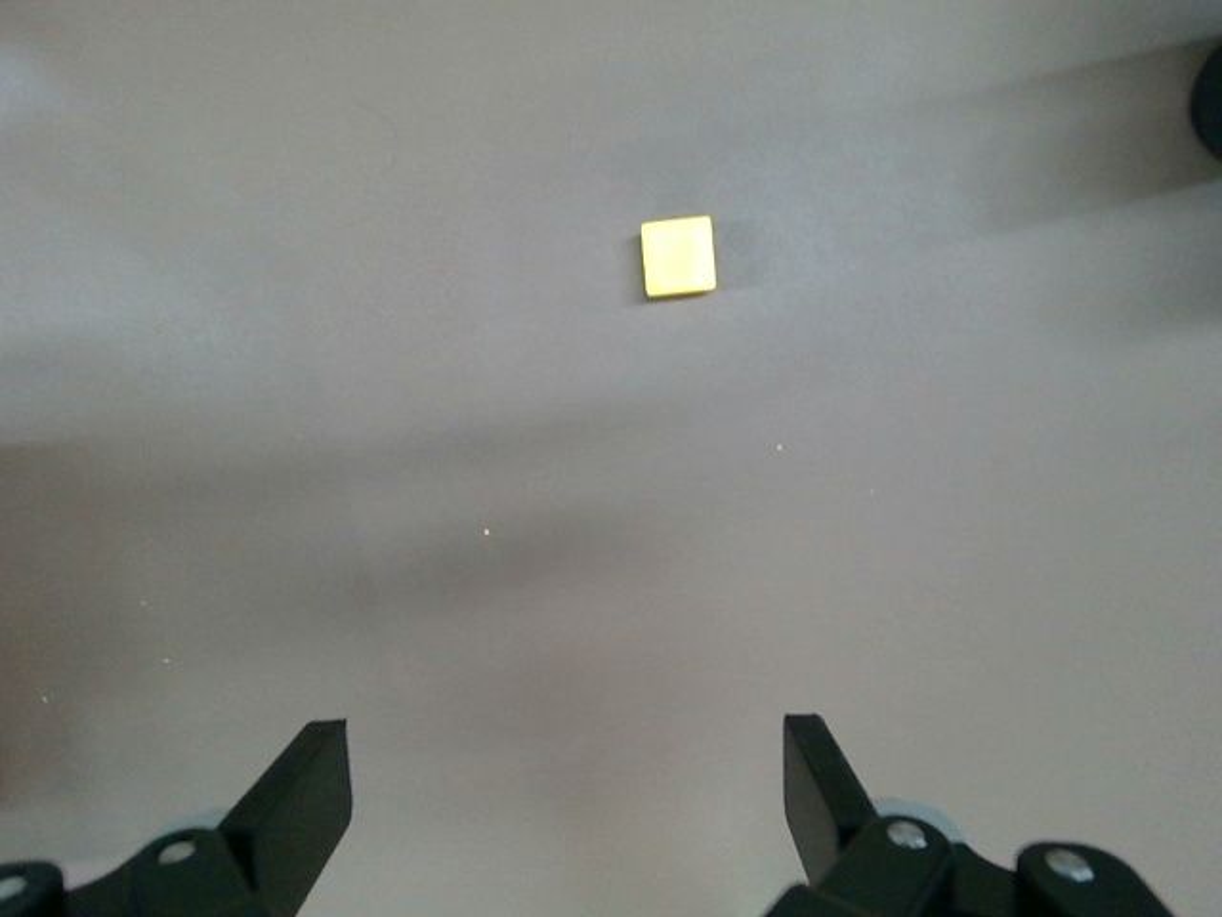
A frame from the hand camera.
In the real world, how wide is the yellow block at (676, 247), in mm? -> 49 millimetres.
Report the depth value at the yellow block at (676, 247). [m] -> 0.525 metres.
